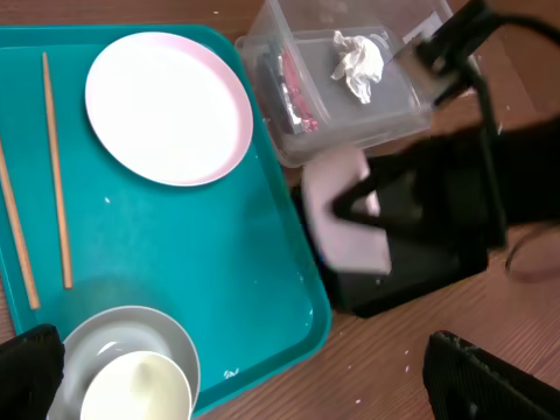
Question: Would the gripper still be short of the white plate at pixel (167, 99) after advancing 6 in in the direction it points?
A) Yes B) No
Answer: A

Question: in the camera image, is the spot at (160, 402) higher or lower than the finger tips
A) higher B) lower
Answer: B

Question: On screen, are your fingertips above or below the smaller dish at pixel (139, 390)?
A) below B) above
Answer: B

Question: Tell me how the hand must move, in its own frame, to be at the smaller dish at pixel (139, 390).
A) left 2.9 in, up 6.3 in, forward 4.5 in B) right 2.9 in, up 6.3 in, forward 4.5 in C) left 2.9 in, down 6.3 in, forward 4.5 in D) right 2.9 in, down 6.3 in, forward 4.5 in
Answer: C

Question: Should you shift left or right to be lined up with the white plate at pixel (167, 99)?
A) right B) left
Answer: B

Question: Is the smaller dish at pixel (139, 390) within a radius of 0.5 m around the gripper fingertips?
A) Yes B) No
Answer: A

